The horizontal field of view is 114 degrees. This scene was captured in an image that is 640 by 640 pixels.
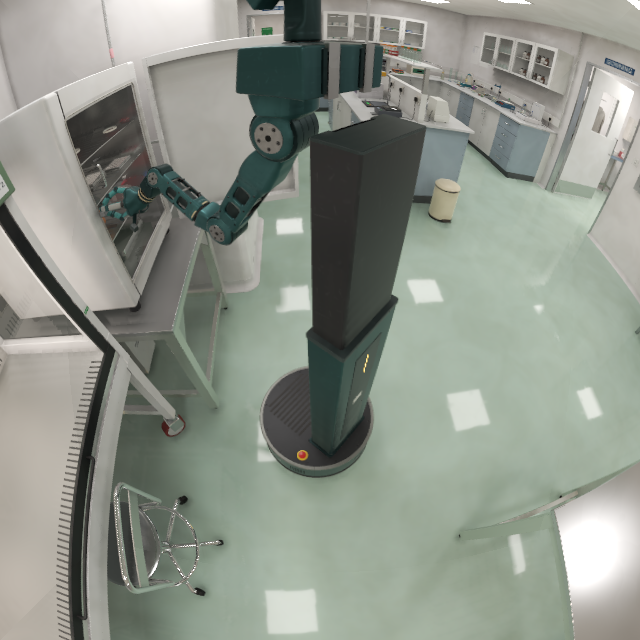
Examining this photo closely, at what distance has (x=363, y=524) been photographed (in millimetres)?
1317

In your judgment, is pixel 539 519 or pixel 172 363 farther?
pixel 172 363

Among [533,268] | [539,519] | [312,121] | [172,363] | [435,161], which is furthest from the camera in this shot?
[435,161]

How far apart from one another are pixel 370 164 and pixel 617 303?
137.46 inches

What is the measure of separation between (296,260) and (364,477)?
1.655 metres

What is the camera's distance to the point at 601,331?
2044mm

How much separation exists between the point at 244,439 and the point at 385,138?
1.567 metres

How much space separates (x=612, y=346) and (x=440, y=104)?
2620mm

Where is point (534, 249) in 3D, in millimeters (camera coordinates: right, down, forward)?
(2164, -711, 2693)

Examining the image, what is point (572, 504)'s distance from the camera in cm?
63.9

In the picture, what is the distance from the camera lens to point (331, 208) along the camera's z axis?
0.451 metres

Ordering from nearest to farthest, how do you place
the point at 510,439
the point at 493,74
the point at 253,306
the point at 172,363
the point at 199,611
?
the point at 199,611 → the point at 510,439 → the point at 172,363 → the point at 253,306 → the point at 493,74

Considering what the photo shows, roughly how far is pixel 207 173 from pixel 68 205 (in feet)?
2.542

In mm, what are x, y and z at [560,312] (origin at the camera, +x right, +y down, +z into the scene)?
(2014, -63, 2171)

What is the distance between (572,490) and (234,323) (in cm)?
231.3

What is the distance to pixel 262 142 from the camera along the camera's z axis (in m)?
0.513

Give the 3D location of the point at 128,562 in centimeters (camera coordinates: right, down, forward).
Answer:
(-66.0, 83.6, 74.4)

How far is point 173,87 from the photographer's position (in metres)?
1.004

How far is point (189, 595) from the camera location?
1.042 meters

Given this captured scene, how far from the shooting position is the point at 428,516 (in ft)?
4.348

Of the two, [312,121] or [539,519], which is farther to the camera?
[539,519]

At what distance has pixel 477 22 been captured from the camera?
3811 mm
